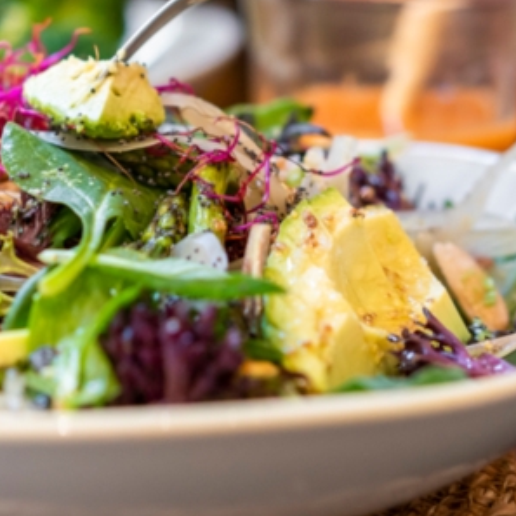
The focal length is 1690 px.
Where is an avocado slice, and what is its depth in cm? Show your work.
Position in the image: (348, 291)
Edges: (332, 190), (362, 376)
Apparent span = √((362 - 332)² + (376 - 190)²) = 188 px
True span ≈ 3.9 cm
Distance = focal length · true span / apparent span = 1690 · 3.9 / 188 = 35.1 cm
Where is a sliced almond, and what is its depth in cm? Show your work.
Position in the image: (471, 285)
Edges: (438, 244), (502, 329)
Apparent span = √((502 - 438)² + (329 - 244)²) = 106 px
True span ≈ 2.5 cm
Distance = focal length · true span / apparent span = 1690 · 2.5 / 106 = 39.9 cm
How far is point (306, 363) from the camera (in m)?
0.318
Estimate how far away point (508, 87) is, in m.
0.573
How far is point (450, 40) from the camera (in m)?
0.547
